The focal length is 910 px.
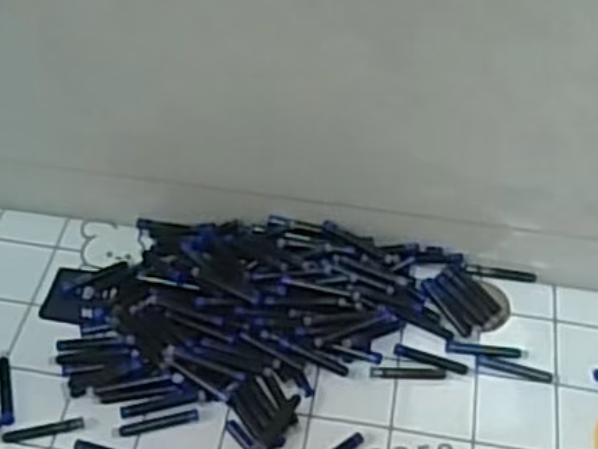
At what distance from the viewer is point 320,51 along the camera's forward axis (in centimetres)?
50.3

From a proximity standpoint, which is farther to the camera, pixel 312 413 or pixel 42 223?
pixel 42 223

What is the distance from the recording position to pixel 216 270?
0.586 m

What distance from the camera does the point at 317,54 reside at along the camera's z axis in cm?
50.5

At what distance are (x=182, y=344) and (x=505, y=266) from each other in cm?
22.6

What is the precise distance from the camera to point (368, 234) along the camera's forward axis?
60.8 cm

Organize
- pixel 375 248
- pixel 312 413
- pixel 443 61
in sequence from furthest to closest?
pixel 375 248, pixel 312 413, pixel 443 61

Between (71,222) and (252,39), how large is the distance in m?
0.217

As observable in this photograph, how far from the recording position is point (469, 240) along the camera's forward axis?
61.3 centimetres

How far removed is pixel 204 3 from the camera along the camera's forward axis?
0.502 metres

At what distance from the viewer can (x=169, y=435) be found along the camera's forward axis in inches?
20.80

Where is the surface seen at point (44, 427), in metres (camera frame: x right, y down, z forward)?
(-0.149, 0.119, 0.530)

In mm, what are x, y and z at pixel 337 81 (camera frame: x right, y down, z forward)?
(22, -81, 515)

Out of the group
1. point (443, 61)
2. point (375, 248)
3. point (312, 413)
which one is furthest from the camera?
point (375, 248)

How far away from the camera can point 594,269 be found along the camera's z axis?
2.035 feet

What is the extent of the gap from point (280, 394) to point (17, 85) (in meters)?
0.257

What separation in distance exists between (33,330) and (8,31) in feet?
0.613

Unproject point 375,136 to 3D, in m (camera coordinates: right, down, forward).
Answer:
(0.046, -0.052, 0.540)

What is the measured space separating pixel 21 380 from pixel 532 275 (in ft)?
1.115

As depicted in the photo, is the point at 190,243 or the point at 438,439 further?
the point at 190,243

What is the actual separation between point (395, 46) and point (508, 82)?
2.62 inches

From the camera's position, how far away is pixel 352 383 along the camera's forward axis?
55.6 cm
